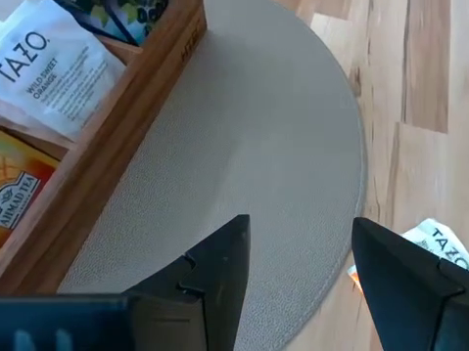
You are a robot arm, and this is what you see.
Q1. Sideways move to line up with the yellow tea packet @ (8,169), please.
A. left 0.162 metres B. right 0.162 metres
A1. A

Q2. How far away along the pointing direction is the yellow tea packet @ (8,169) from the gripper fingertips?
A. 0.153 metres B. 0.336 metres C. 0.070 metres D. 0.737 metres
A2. C

